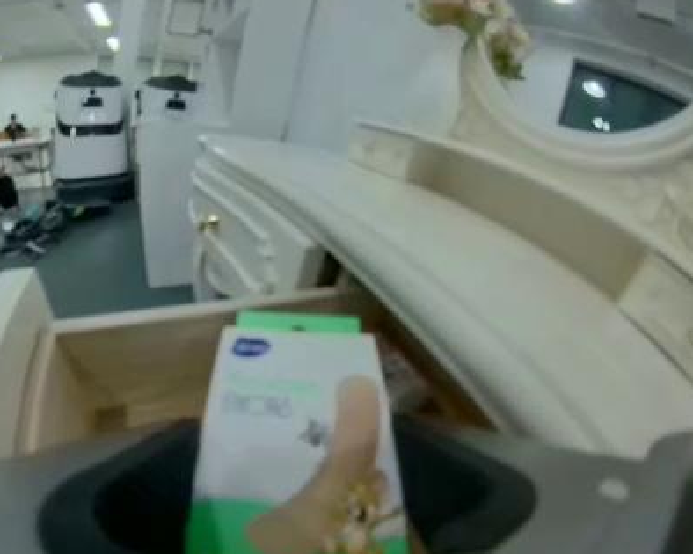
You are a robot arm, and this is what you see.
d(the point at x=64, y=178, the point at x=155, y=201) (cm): 143.2
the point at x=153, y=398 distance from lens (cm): 14.1
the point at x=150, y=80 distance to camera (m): 1.433
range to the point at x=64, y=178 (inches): 48.1
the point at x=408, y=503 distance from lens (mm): 69
